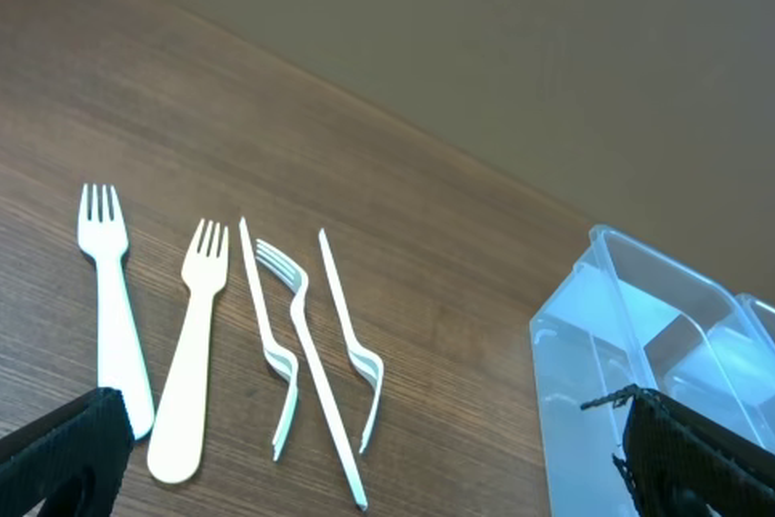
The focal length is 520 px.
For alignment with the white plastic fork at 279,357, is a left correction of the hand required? yes
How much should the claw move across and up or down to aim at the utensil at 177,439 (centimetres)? left 9.1 / down 11.5
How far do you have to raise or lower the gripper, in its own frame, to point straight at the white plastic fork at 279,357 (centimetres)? down 11.8
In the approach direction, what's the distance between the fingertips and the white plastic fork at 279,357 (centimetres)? 15.7
